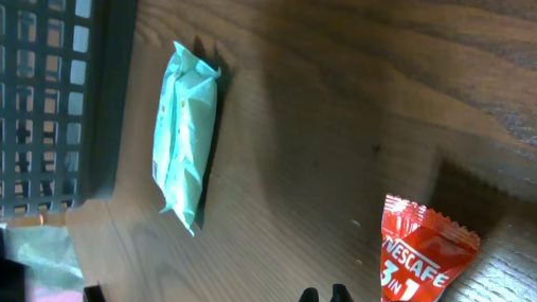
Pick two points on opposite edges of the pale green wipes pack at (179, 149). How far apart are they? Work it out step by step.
Real size ≈ 11.8 cm
Opposite edges: (170, 208), (195, 58)
Apparent size = sqrt((195 - 170)^2 + (208 - 58)^2) = 152 px
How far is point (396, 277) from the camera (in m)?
0.119
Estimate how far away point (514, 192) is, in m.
0.111
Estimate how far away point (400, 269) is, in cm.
11.8
